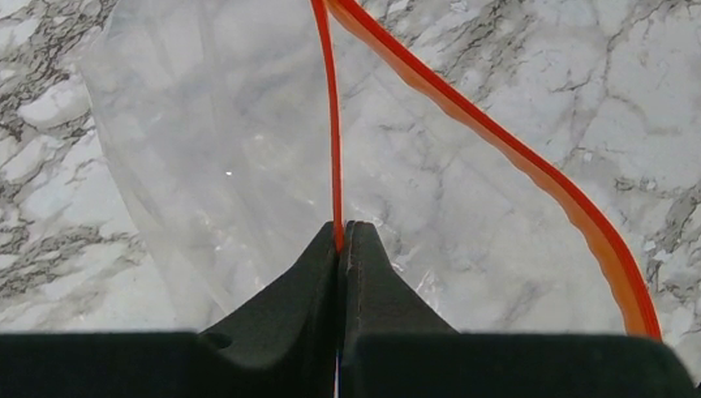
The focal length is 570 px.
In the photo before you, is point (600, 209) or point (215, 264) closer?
point (215, 264)

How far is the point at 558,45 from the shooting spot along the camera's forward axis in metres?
0.348

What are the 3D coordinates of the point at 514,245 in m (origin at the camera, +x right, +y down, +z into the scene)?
(0.098, 0.028, 0.338)

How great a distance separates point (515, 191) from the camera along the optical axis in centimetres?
34.0

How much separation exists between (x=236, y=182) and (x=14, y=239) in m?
0.121

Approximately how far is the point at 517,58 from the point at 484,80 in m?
0.027

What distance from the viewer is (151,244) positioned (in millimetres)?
318

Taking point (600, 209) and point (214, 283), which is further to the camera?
point (600, 209)

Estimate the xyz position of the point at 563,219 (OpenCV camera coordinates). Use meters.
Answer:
(0.130, 0.013, 0.342)

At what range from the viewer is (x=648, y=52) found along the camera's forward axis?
13.94 inches

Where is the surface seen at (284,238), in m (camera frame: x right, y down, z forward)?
(-0.037, 0.022, 0.326)

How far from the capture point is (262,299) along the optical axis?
9.5cm

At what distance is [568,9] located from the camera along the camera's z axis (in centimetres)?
35.1

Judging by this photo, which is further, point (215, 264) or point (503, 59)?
point (503, 59)

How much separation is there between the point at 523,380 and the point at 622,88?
1.205 feet

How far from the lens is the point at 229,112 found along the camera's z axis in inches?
12.88

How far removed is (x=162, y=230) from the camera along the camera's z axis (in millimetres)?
320

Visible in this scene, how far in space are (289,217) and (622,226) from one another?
0.204 meters

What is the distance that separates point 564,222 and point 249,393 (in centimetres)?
32.6

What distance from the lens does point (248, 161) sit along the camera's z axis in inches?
12.85

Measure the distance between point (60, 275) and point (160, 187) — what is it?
7.0 cm
